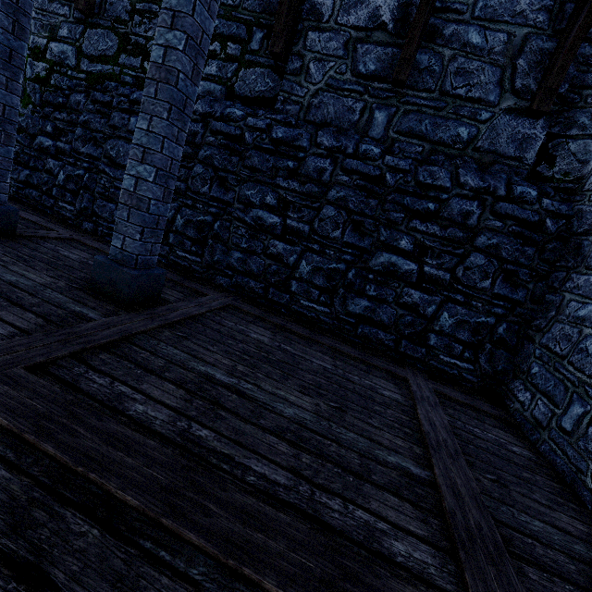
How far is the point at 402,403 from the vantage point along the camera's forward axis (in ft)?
10.3

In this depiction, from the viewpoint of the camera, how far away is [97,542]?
1106 mm

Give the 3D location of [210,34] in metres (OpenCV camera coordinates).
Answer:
(-0.86, -2.62, 2.97)

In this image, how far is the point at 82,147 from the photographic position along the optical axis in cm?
592

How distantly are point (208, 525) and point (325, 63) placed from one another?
5899mm

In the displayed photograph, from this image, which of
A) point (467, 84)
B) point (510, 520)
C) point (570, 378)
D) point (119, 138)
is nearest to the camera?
point (510, 520)

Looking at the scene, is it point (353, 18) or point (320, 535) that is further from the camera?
point (353, 18)

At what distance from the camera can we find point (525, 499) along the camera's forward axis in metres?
2.25

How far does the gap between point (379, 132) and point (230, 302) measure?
3513 millimetres

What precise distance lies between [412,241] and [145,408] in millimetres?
3901

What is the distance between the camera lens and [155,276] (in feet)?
11.2

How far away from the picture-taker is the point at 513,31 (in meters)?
4.07

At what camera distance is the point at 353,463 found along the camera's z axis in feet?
6.51

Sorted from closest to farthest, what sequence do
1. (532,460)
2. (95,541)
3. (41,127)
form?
(95,541) → (532,460) → (41,127)

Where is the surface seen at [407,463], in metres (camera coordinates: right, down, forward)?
(0.82, 1.23, 2.18)

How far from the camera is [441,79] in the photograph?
435 cm

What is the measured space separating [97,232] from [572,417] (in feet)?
24.3

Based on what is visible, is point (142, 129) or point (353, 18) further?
point (353, 18)

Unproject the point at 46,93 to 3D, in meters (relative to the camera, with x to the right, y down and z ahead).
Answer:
(-5.31, -4.30, 6.30)

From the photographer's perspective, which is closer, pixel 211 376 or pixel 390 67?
pixel 211 376

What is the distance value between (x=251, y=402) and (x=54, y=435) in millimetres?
1178

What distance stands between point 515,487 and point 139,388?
2.97m

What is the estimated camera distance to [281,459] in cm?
181
